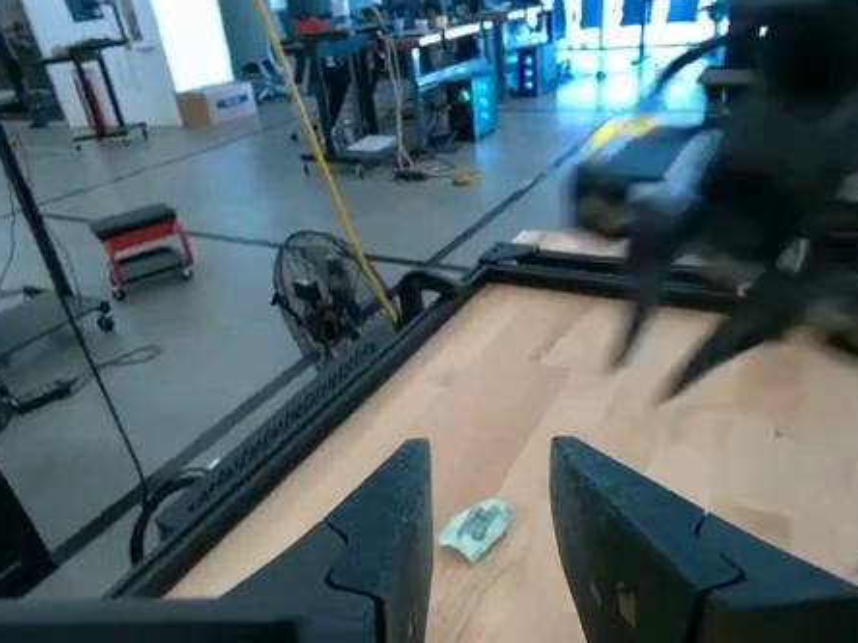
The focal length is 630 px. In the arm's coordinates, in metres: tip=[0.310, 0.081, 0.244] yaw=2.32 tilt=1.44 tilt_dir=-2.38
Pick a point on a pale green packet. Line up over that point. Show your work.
Pale green packet: pixel (476, 528)
Spot straight below the gripper: below the picture
Error right in the picture ≈ 0.004 m
Error up in the picture ≈ 0.232 m
Picture right, in the arm's axes = (cos(yaw), sin(yaw)) = (cos(2.32), sin(2.32)) = (-0.681, 0.732)
Picture up, in the arm's axes = (-sin(yaw), cos(yaw)) = (-0.732, -0.681)
Move = error right × picture right + error up × picture up = 0.004 × (-0.681, 0.732) + 0.232 × (-0.732, -0.681) = (-0.173, -0.155) m
New position = tip + move = (0.310, 0.081) + (-0.173, -0.155) = (0.137, -0.074) m
Length of the move = √((-0.173)² + (-0.155)²) = 0.232 m
Lined up before the move (within 0.02 m)? 0.232 ≥ 0.02, so no
